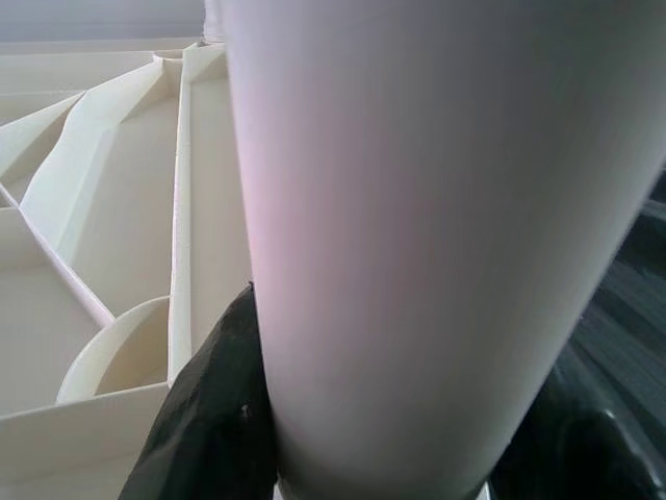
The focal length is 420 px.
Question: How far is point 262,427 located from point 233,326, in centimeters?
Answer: 1.6 centimeters.

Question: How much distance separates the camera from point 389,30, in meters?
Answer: 0.039 meters.

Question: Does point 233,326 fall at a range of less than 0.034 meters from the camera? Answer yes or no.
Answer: No.

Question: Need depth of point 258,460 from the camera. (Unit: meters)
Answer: 0.060 meters.

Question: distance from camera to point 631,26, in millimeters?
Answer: 38 millimeters.

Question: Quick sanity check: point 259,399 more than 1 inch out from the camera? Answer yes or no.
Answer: Yes.

